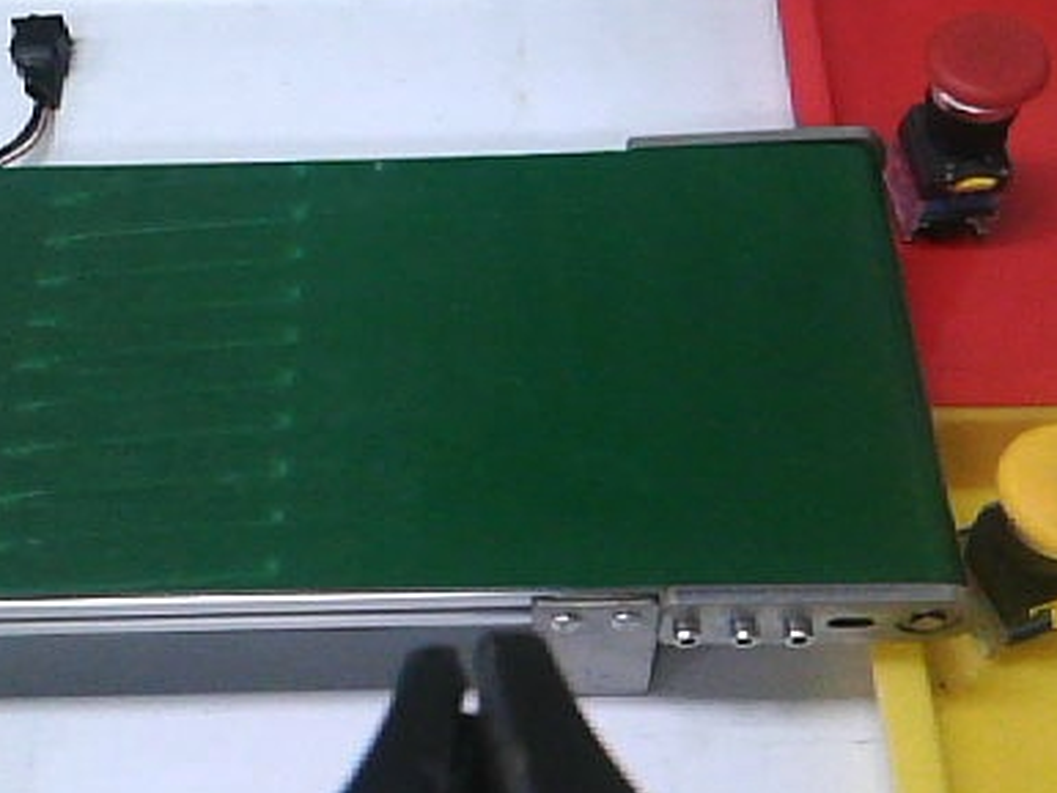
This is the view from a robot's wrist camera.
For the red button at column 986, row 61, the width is 1.4 in.
